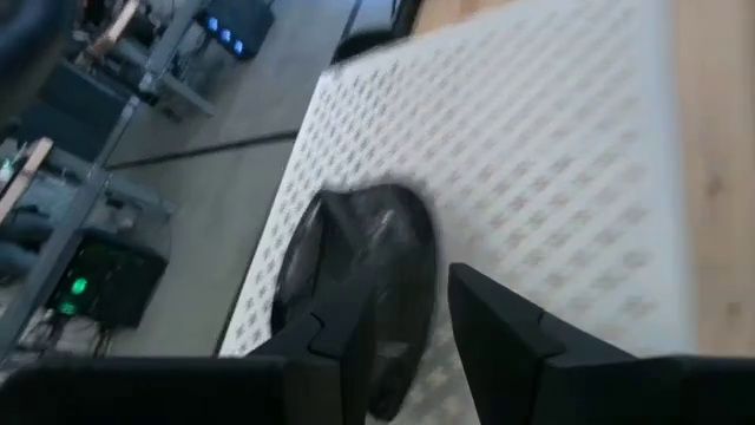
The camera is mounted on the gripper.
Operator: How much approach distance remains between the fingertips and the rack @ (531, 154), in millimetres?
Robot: 64
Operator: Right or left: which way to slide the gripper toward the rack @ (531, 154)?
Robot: right
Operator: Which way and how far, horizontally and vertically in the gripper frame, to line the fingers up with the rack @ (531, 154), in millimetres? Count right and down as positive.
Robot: 54, -25
